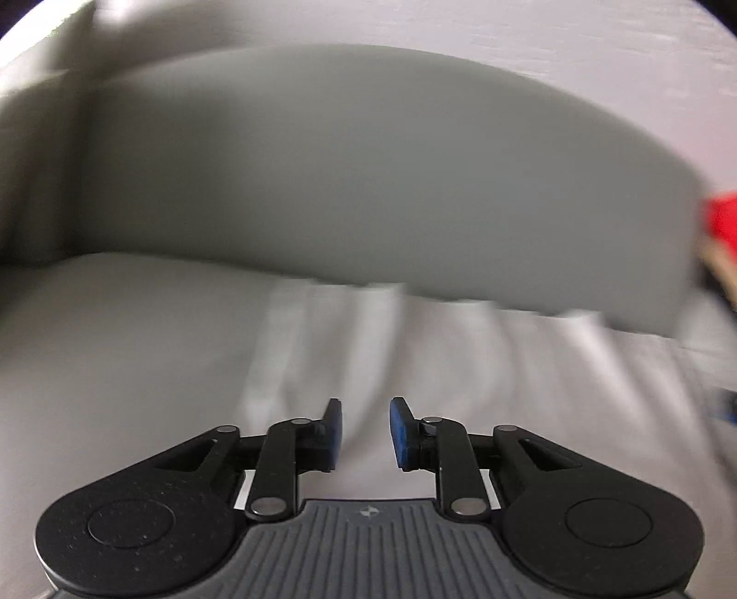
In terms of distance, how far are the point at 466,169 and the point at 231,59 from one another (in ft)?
1.088

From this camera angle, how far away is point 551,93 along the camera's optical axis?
0.293 meters

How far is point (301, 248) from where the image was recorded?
36.1cm

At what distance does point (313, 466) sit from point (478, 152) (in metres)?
0.343

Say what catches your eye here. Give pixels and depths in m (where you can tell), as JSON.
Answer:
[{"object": "grey sofa backrest", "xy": [369, 184], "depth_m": 0.339}, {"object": "white garment", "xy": [415, 360], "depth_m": 0.265}, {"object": "red cloth", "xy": [721, 221]}]

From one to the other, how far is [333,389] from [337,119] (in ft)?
0.926

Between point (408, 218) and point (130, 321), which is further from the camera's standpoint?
point (408, 218)

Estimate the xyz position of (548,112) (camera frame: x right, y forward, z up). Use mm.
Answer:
(201, 299, 244)

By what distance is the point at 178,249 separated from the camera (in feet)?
1.218

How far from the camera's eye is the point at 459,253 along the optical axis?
34.8 centimetres

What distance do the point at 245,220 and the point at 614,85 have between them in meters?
0.553

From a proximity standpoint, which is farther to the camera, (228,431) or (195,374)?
(195,374)

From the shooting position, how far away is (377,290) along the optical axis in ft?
1.053

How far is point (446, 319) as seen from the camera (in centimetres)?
30.8

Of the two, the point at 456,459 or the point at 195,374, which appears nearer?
the point at 456,459

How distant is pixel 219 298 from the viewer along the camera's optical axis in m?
0.294

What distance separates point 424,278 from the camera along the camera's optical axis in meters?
0.357

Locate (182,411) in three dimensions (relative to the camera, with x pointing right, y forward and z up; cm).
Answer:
(-12.5, 19.9, -5.6)
